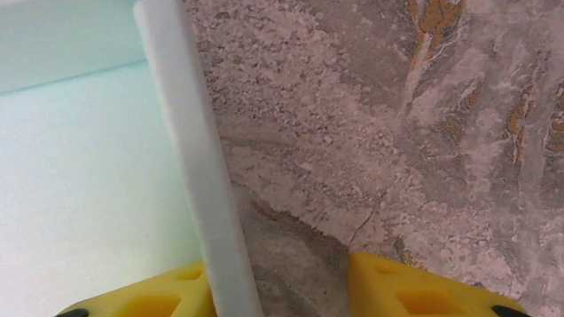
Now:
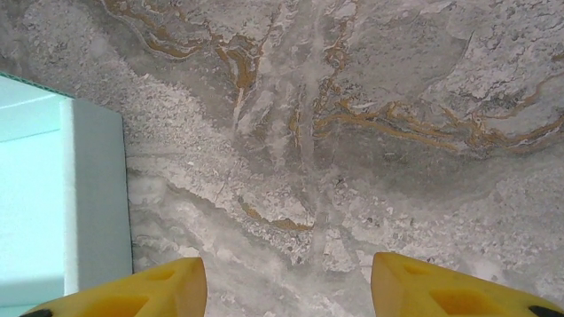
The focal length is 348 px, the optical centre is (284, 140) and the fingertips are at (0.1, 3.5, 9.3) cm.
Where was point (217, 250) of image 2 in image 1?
out of view
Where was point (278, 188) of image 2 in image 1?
[471, 232]
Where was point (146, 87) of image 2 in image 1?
out of view
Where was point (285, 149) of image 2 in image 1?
[495, 165]
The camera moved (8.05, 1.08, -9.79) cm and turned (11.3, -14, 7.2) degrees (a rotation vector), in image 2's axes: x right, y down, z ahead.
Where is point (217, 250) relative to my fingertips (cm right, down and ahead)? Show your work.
In image 1: out of view, so can't triangulate
Depth by eye ≈ 17.6 cm
Right of the camera = (x − centre x) × depth / focal length = (217 − 284) × 17.6 / 348 = -3.4 cm
Down from the camera = (y − centre y) × depth / focal length = (250 − 140) × 17.6 / 348 = 5.6 cm
From the fingertips = (right, down, depth) − fingertips = (-3.4, 5.6, 17.6) − (0.1, 3.5, 9.3) = (-3.5, 2.1, 8.3) cm
Would closing now pinch that exact spot? no
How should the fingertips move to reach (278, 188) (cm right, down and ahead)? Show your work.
In image 1: (471, 232)
Lens distortion: small
With the camera's turn undone = (471, 232) rotated by (-11.3, 14, -7.2) degrees = (642, 300)
Shift in x = 642 − 278 = 364 px
Pixels from centre = 642 − 284 = 358 px
Depth = (focal length × move right − pixels from centre × move ahead) / shift = (348 × 8.05 − 358 × (-9.79)) / 364 = (2801.4 − (-3504.82)) / 364 = 6306.22 / 364 = 17.3 cm
Right of the camera = (x − centre x) × depth / focal length = (278 − 284) × 17.3 / 348 = -0.3 cm
Down from the camera = (y − centre y) × depth / focal length = (188 − 140) × 17.3 / 348 = 2.4 cm
From the fingertips = (right, down, depth) − fingertips = (-0.3, 2.4, 17.3) − (0.1, 3.5, 9.3) = (-0.4, -1.1, 8.0) cm
Would closing now pinch that exact spot? no
